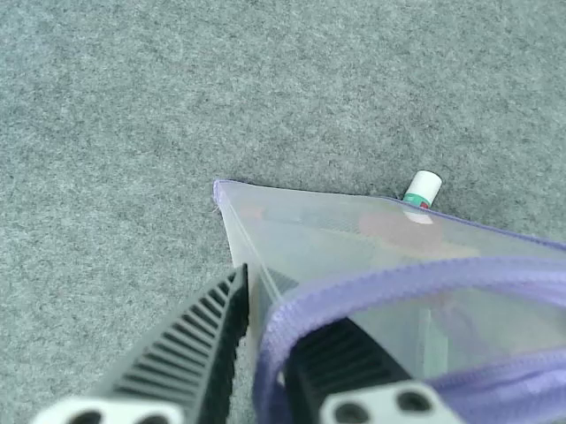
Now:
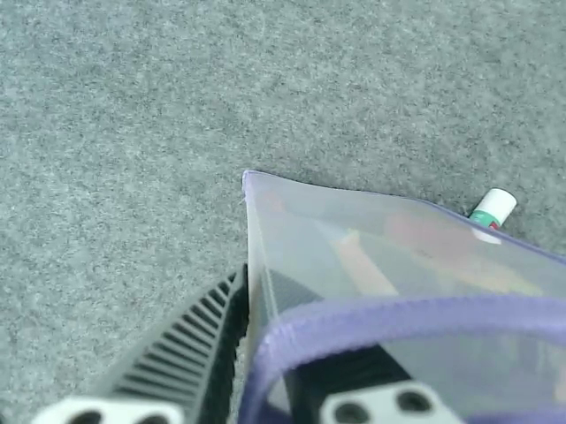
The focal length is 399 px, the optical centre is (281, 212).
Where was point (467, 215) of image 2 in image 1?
[400, 199]
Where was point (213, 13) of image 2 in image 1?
[130, 41]
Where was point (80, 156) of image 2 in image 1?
[12, 198]
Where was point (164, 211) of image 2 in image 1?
[106, 239]
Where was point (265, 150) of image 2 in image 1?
[199, 165]
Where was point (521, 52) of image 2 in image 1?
[427, 41]
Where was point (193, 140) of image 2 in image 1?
[125, 165]
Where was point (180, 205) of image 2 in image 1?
[121, 231]
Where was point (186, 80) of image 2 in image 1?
[111, 109]
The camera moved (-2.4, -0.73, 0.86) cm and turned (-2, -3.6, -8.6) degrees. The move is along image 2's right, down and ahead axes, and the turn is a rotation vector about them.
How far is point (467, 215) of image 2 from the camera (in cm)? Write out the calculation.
Match in image 1: (400, 199)
Lens distortion: small
With the camera's turn undone = (400, 199) rotated by (2, 3.6, 8.6) degrees = (430, 205)
Shift in x = 430 - 467 = -37 px
Pixels from centre = 430 - 281 = 149 px
Depth = (focal length · move right - pixels from centre · move ahead) / shift = (399 · (-2.4) - 149 · 0.86) / (-37) = (-957.6 - 128.14) / (-37) = -1085.74 / (-37) = 29.3 cm
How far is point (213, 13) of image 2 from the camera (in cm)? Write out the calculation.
Match in image 1: (130, 41)
Lens distortion: small
With the camera's turn undone = (130, 41) rotated by (2, 3.6, 8.6) degrees = (184, 9)
Shift in x = 184 - 213 = -29 px
Pixels from centre = 184 - 281 = -97 px
Depth = (focal length · move right - pixels from centre · move ahead) / shift = (399 · (-2.4) - (-97) · 0.86) / (-29) = (-957.6 - (-83.42)) / (-29) = -874.18 / (-29) = 30.1 cm
